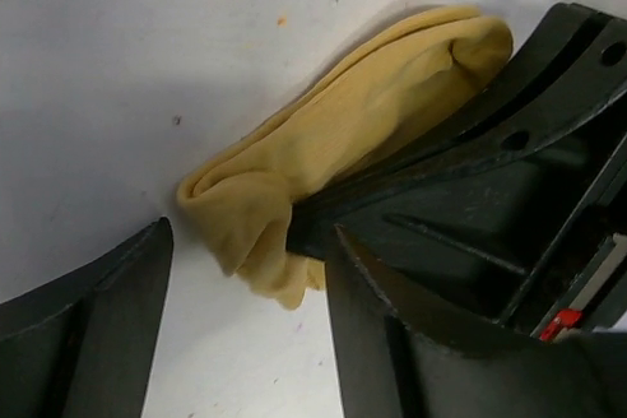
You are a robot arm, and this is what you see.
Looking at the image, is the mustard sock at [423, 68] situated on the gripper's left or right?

Right.

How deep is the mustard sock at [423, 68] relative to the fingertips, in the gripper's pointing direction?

64 mm.

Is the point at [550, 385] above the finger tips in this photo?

No.

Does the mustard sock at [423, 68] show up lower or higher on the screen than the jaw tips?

Higher.

